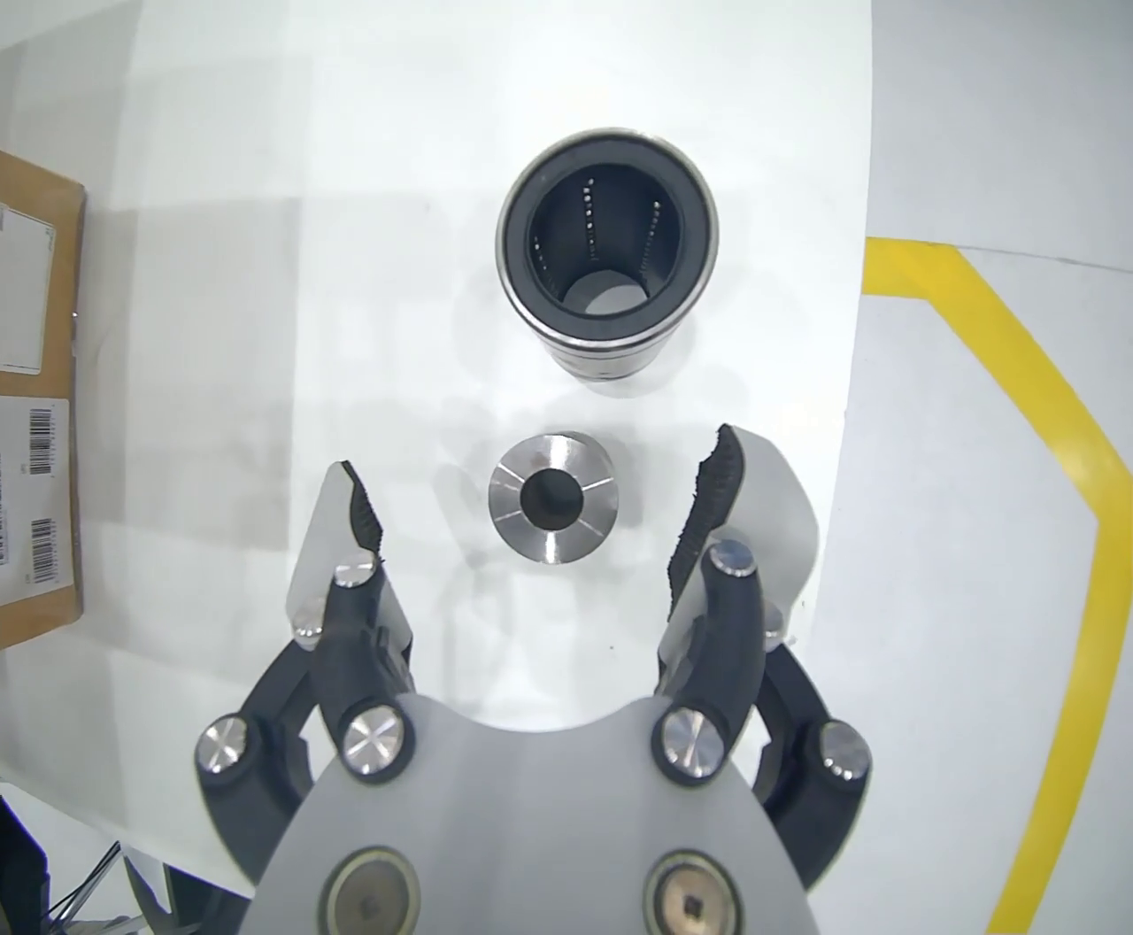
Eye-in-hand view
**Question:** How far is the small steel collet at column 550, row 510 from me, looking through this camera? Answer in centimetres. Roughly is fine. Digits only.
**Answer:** 12

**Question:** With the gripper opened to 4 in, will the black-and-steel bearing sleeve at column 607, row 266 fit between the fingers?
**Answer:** yes

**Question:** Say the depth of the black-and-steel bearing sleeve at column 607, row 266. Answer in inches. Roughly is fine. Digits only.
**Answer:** 6

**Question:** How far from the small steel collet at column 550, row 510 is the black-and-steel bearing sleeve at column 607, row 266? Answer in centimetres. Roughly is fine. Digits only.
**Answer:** 9

